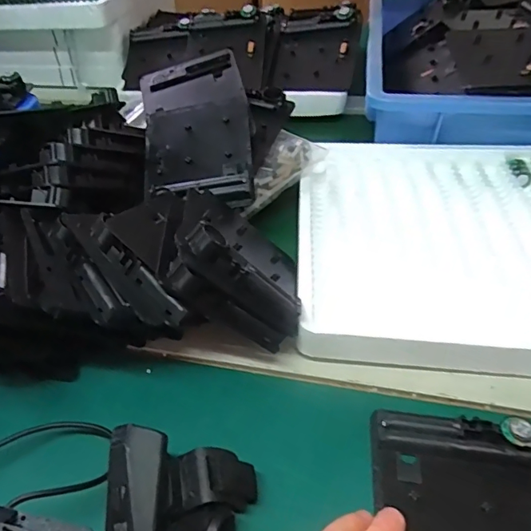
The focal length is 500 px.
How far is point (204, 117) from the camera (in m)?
0.514
